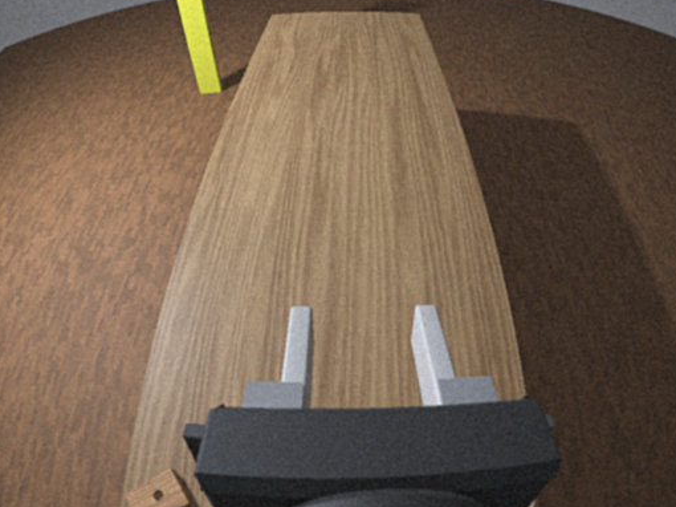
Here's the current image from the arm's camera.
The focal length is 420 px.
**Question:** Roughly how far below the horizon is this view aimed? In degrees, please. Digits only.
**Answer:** 52

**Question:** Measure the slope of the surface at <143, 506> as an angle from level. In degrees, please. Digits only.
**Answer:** 0

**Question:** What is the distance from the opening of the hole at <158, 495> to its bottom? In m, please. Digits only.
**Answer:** 0.006

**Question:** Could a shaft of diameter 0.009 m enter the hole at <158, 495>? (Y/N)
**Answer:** Y.

